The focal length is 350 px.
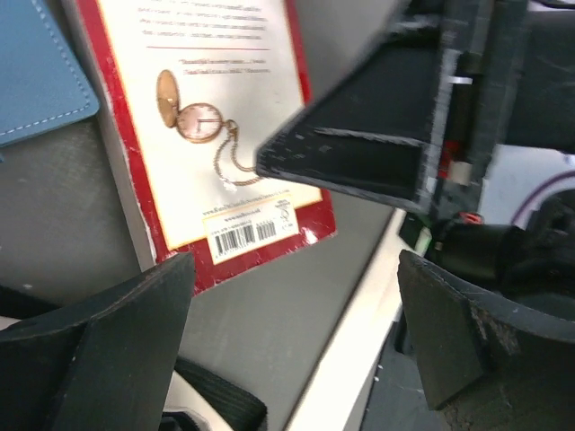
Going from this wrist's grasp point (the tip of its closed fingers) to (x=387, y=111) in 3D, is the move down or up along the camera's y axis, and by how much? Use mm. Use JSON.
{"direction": "up", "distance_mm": 57}

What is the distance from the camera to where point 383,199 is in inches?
5.05

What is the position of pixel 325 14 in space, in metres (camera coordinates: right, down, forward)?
(0.024, -0.143, 0.247)

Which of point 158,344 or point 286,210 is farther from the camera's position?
point 286,210

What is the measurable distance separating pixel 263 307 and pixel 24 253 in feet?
0.423

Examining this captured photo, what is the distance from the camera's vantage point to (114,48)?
153mm

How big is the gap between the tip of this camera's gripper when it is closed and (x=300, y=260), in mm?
90

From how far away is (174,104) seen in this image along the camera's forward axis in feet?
0.560

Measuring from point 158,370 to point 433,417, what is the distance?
31.3 centimetres

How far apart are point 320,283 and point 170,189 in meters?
0.128

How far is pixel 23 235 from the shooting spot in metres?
0.149

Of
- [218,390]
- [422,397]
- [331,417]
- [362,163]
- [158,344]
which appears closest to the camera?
[158,344]

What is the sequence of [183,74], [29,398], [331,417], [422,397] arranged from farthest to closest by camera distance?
1. [422,397]
2. [331,417]
3. [183,74]
4. [29,398]

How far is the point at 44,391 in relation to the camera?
63 mm

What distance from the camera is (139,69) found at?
6.29 inches

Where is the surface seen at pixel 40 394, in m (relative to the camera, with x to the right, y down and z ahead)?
(-0.045, 0.032, 0.063)

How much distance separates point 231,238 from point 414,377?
0.232m

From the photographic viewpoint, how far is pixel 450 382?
0.098m

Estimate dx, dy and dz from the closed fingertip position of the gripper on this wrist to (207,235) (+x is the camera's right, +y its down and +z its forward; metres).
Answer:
(-0.045, -0.009, 0.033)

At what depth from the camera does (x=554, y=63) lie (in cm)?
12.4

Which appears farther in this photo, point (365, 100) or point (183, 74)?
point (183, 74)

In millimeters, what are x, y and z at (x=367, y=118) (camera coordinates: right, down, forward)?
(28, -37, 132)

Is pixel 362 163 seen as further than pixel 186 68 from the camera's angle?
No

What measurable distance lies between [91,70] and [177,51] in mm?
41

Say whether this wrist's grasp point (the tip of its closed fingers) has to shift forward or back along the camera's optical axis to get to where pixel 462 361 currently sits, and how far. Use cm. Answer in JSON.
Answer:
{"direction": "back", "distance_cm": 5.8}

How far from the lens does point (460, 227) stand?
30.4cm

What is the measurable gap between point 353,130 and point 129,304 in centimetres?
9.7
